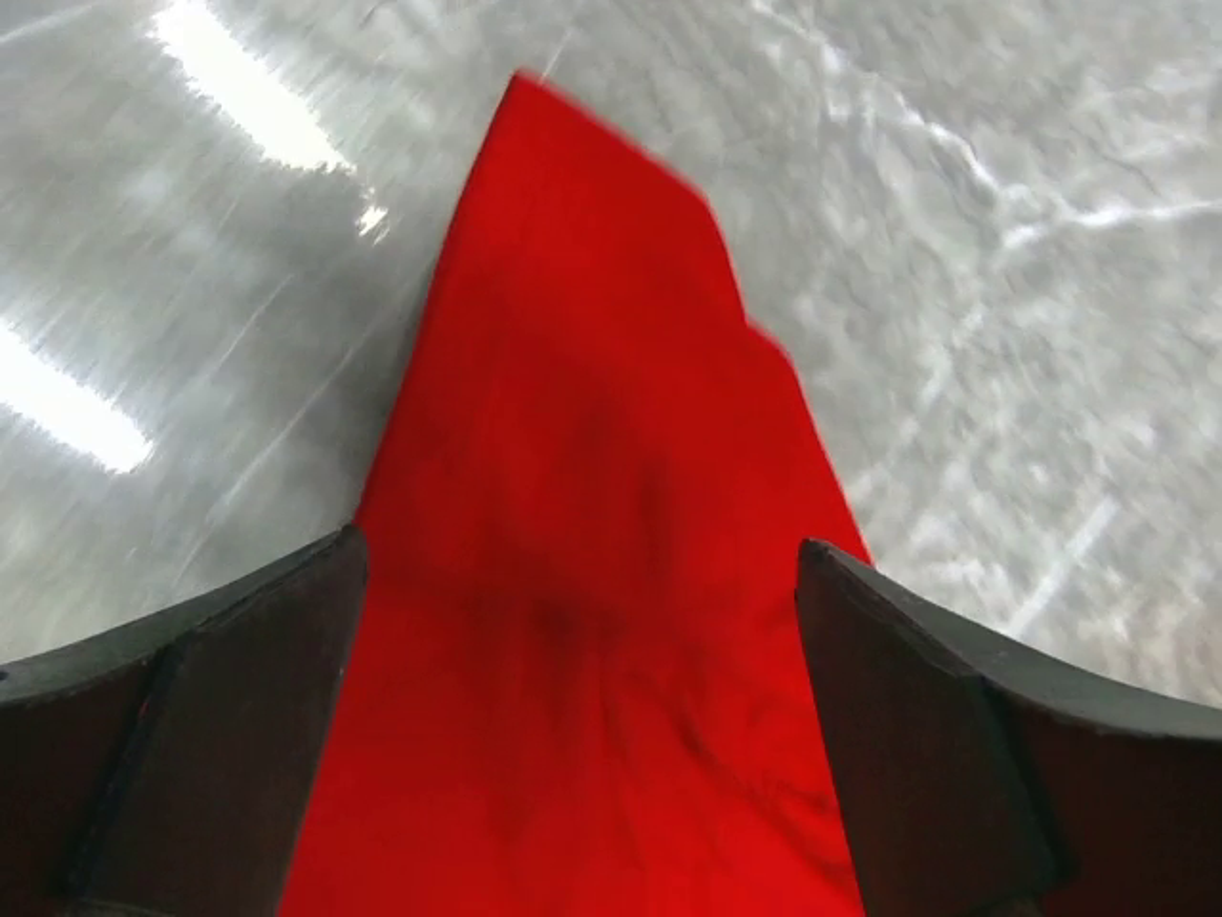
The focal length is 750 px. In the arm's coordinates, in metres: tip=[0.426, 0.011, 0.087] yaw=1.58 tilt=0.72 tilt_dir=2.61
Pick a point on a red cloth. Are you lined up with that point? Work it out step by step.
Red cloth: pixel (592, 572)
Spot straight below the gripper: (489, 464)
Error right in the picture ≈ 0.032 m
Error up in the picture ≈ -0.038 m
Picture right, in the arm's axes = (cos(yaw), sin(yaw)) = (cos(1.58), sin(1.58)) = (-0.009, 1.000)
Picture up, in the arm's axes = (-sin(yaw), cos(yaw)) = (-1.000, -0.009)
Move = error right × picture right + error up × picture up = 0.032 × (-0.009, 1.000) + (-0.038) × (-1.000, -0.009) = (0.038, 0.032) m
Goal = tip + move = (0.426, 0.011) + (0.038, 0.032) = (0.464, 0.043) m
Distance to move = √(0.038² + 0.032²) = 0.050 m
Lined up (within 0.02 m)? 0.050 ≥ 0.02, so no
